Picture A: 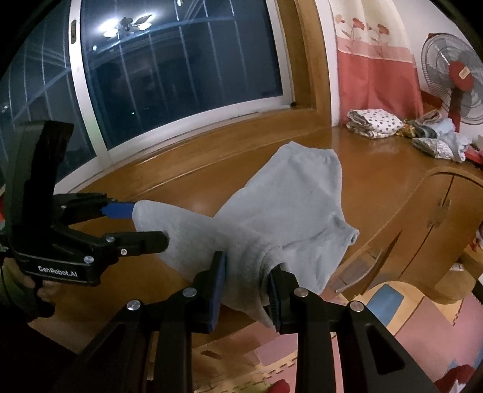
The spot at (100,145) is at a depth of 15.3 in.
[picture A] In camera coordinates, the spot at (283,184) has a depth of 12.7 in.
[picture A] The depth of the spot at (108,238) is 4.0 in.
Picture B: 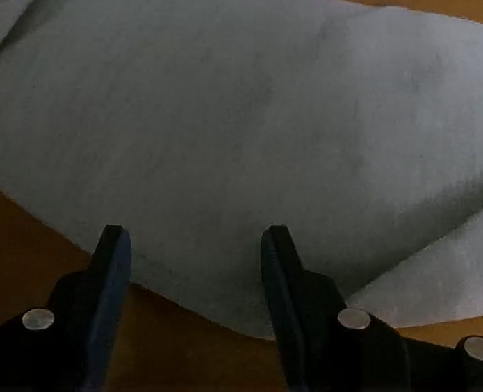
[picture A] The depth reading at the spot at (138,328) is 2.0 in.
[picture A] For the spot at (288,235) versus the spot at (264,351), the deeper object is the spot at (264,351).
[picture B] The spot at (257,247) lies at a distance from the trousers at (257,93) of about 2.4 in.
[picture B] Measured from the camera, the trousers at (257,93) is 6.3 in away.
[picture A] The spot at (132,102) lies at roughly 15.4 in from the camera.
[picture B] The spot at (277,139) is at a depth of 6.0 in.
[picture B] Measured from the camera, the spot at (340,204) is 5.5 in away.
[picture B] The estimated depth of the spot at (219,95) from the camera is 6.4 in.
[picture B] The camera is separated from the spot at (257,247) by 5.4 in.
